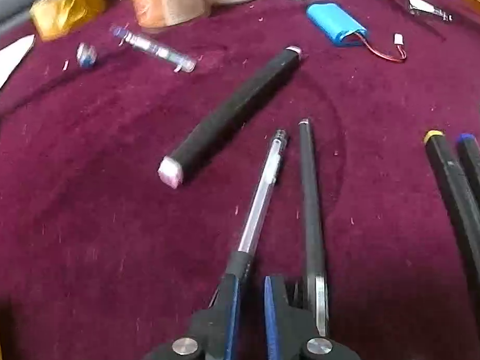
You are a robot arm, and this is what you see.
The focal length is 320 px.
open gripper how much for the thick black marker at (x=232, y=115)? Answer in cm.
That'd be about 2.0 cm.
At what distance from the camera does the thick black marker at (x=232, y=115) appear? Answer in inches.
Roughly 7.6 in.
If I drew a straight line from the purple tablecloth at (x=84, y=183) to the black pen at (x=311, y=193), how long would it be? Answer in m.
Roughly 0.136 m in a straight line.
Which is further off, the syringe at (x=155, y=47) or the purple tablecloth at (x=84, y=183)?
The syringe.
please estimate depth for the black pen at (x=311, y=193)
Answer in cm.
Estimated at 16.3 cm.
